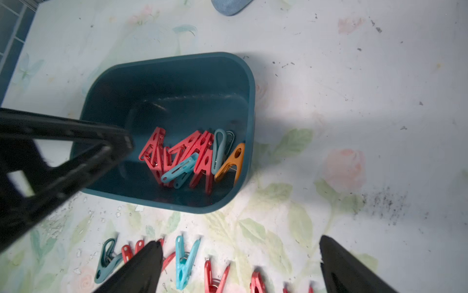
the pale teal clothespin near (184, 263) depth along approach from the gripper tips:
6.6 cm
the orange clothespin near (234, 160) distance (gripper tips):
11.7 cm
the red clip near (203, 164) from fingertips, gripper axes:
left: 4.5 cm; down: 2.5 cm; forward: 12.8 cm
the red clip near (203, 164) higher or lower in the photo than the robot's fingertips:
higher
